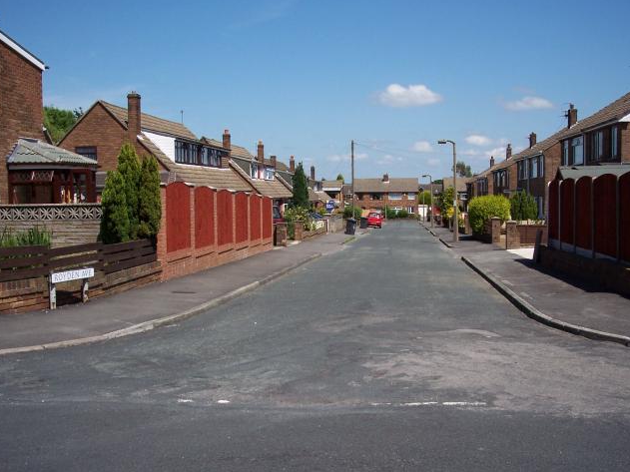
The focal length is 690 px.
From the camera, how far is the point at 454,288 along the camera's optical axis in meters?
18.1

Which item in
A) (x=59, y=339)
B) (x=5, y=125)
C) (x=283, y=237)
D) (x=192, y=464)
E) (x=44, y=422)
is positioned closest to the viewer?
(x=192, y=464)

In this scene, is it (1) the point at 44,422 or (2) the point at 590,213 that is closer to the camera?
(1) the point at 44,422

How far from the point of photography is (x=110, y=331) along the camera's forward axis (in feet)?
36.5

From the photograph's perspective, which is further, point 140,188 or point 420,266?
point 420,266

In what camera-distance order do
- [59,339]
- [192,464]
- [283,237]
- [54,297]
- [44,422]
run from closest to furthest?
[192,464]
[44,422]
[59,339]
[54,297]
[283,237]

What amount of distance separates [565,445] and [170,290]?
40.2 feet

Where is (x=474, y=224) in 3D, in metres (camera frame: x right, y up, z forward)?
(9.77, 0.73, 42.45)

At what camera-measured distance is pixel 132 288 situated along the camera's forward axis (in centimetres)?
1662

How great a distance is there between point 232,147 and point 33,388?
5670 centimetres

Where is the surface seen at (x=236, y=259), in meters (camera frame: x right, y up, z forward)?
(-3.13, -0.95, 27.60)

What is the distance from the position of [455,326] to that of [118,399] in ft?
21.2

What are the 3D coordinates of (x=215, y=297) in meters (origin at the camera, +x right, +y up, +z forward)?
(-2.25, -1.40, 15.66)

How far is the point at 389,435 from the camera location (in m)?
5.94

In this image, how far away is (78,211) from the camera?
23077mm

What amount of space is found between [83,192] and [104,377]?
22.8m

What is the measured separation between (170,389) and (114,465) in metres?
2.40

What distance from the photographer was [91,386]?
7.83 metres

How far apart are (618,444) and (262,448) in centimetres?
291

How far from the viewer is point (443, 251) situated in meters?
35.3

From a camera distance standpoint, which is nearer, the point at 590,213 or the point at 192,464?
the point at 192,464

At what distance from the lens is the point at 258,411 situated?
6.76m

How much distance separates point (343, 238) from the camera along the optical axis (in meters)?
49.1
